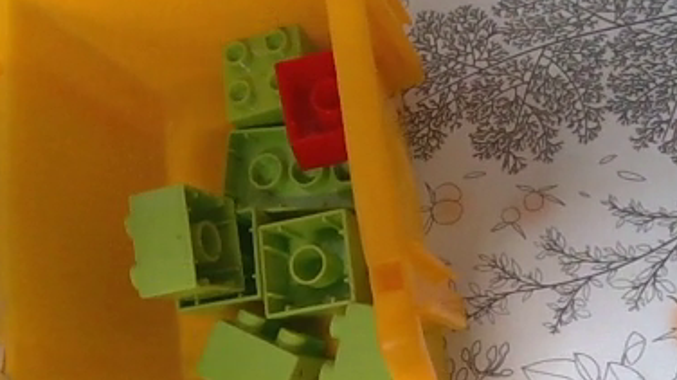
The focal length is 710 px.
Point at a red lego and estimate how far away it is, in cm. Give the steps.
Location: (319, 105)
Endpoints: (302, 56), (324, 166)
Size in the image = √((324 − 302)² + (166 − 56)²) = 112 px
Physical size ≈ 3.7 cm
Distance = focal length × physical size ÷ size in the image = 710 × 3.7 ÷ 112 = 23.5 cm
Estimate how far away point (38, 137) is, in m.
0.21
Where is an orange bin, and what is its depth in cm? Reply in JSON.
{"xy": [99, 42], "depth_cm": 24.2}
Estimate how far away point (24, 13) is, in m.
0.22
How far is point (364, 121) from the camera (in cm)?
17.8
